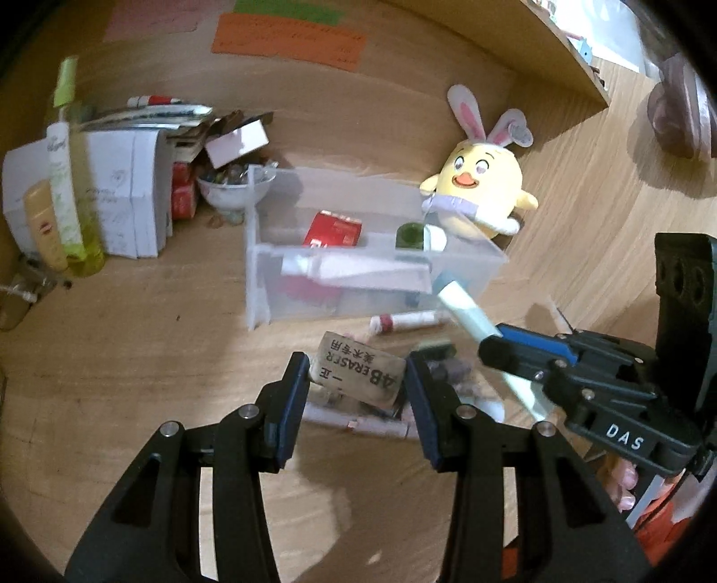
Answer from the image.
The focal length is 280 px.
how far point (161, 138) from point (223, 397)
Report lengths in mm. Tell me briefly. -> Straight-line distance, point (161, 138) to point (223, 397): 222 mm.
Quick one: depth of point (223, 397)? Report lengths in mm. Answer in a sentence. -> The distance between the lens and point (223, 397) is 158 mm.
Is point (260, 258) less than 100 mm away from where the picture was taken? (yes/no) -> no
What's the extra depth of point (161, 138) beyond point (140, 392)? Report lengths in mm. Answer in a sentence. -> Compared with point (140, 392), point (161, 138) is farther from the lens by 36 mm.
Estimate the camera's range to point (148, 204). Report lengths in mm. Answer in a sentence. -> Point (148, 204) has a depth from the camera of 189 mm.
